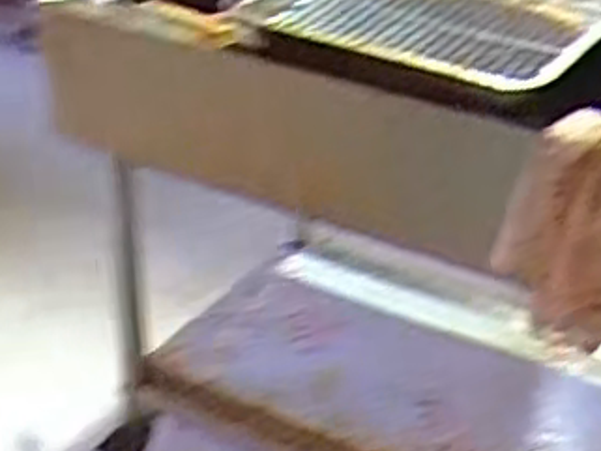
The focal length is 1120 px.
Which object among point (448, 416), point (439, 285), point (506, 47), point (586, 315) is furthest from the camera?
point (439, 285)

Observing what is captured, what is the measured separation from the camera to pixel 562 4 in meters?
1.384

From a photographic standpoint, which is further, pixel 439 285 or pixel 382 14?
pixel 439 285

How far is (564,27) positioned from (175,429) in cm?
84.1

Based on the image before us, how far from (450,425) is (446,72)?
25.48 inches

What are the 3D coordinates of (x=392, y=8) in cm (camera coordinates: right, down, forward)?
(11.1, -26.2, 135.4)

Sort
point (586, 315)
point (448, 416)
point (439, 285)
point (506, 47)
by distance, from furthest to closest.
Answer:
point (439, 285) → point (448, 416) → point (506, 47) → point (586, 315)

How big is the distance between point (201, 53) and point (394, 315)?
0.735 m

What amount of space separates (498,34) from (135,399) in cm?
79.1

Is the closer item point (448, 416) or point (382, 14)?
point (382, 14)

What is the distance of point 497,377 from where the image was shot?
5.654 ft

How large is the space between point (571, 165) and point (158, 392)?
0.826 m

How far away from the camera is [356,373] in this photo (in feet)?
5.679

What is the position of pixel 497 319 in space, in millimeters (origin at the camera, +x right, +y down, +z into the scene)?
(336, 160, 1902)

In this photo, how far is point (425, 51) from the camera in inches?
47.71

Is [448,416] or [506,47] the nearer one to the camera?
[506,47]

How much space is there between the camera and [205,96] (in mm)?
1304

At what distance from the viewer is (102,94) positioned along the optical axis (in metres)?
1.280

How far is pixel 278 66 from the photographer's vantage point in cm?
126.4

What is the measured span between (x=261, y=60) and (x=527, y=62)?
0.297m

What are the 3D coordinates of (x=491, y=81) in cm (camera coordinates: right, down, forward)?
(20.2, -15.2, 118.0)

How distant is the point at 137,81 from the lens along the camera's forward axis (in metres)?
1.278

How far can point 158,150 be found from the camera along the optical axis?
1347 mm
